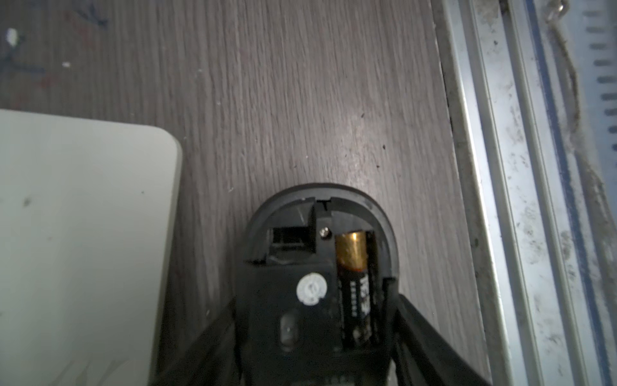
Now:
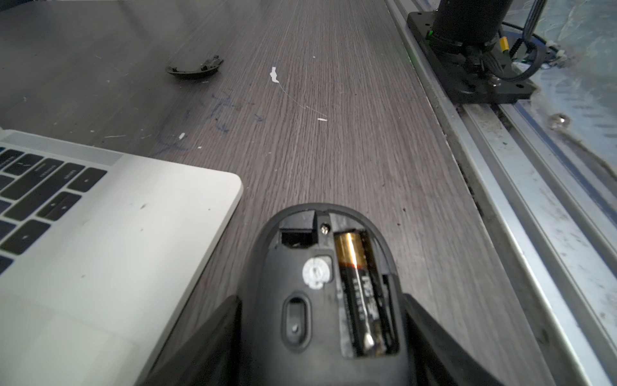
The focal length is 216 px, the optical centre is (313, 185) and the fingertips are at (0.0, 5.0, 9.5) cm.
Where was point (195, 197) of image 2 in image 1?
[111, 172]
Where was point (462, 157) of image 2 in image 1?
[448, 64]
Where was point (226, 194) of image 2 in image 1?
[160, 164]
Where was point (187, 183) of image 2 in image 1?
[88, 153]
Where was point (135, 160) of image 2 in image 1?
out of view
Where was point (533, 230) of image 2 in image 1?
[493, 152]
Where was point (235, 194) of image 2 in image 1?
[173, 163]
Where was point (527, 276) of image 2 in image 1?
[478, 202]
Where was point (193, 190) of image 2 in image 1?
[101, 160]
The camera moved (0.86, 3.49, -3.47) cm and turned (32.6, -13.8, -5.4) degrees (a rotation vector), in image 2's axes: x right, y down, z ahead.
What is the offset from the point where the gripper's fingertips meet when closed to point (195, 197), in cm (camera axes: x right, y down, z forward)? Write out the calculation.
Match in image 1: (111, 172)
Lens distortion: small
Without the rotation = (111, 172) rotated by (-32.6, 13.8, 5.4) degrees = (174, 279)
Shift in y = 279 - 197 = 82 px
Pixels from centre = 279 - 185 = 94 px
Depth = (focal length * move down - pixels from centre * move ahead) / shift = (216 * 3.49 - 94 * (-3.47)) / 82 = (753.84 - (-326.18)) / 82 = 1080.02 / 82 = 13.2 cm
Right of the camera = (x - centre x) * depth / focal length = (195 - 313) * 13.2 / 216 = -7.2 cm
Down from the camera = (y - centre y) * depth / focal length = (197 - 185) * 13.2 / 216 = 0.7 cm
Offset = (right, down, depth) - fingertips = (-7.2, 0.7, 13.2) - (0.0, 5.0, 9.5) = (-7.2, -4.3, 3.7) cm
Between the fingers? no
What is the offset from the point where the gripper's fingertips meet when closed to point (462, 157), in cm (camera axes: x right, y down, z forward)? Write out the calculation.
Match in image 1: (448, 64)
Lens distortion: small
Without the rotation = (448, 64) rotated by (-32.6, 13.8, 5.4) degrees = (515, 205)
Shift in x = 515 - 462 = 53 px
Pixels from centre = 515 - 313 = 202 px
Depth = (focal length * move right - pixels from centre * move ahead) / shift = (216 * 0.86 - 202 * (-3.47)) / 53 = (185.76 - (-700.94)) / 53 = 886.7 / 53 = 16.7 cm
Right of the camera = (x - centre x) * depth / focal length = (462 - 313) * 16.7 / 216 = 11.5 cm
Down from the camera = (y - centre y) * depth / focal length = (157 - 185) * 16.7 / 216 = -2.2 cm
Offset = (right, down, depth) - fingertips = (11.5, -2.2, 16.7) - (0.0, 5.0, 9.5) = (11.5, -7.2, 7.2) cm
Between the fingers? no
